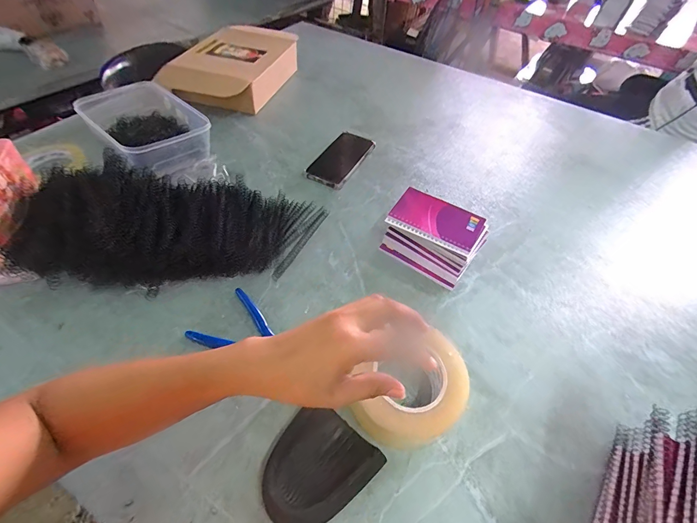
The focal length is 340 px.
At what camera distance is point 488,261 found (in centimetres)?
56.0

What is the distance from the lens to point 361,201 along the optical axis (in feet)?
2.088

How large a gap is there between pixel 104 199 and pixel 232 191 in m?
0.187

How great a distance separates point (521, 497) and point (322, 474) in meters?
0.209

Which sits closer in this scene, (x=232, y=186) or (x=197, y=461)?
(x=197, y=461)

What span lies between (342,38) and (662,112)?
4.098 feet

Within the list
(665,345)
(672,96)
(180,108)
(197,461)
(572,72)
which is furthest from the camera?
(572,72)

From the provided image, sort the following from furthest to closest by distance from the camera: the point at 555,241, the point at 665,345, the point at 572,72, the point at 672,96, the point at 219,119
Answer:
the point at 572,72
the point at 672,96
the point at 219,119
the point at 555,241
the point at 665,345

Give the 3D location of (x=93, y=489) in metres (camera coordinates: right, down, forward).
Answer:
(-0.251, 0.225, 0.340)

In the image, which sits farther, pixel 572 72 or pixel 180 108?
pixel 572 72

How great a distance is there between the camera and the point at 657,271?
60.0 cm

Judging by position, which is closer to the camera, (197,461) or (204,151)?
(197,461)

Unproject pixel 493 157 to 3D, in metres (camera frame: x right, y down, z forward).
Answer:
(0.322, -0.232, 0.765)

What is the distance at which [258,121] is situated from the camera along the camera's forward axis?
803 millimetres

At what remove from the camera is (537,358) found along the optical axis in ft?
1.493

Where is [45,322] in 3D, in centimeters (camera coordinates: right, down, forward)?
(-40.1, 8.1, 45.7)

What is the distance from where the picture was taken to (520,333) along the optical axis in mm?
480

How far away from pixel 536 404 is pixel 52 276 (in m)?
0.673

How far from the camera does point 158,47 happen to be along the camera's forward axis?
131.1 centimetres

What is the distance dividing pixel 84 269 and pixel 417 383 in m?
0.485

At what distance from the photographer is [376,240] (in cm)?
57.4

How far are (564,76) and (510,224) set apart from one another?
6.811 feet

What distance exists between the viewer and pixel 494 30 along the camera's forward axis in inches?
73.41
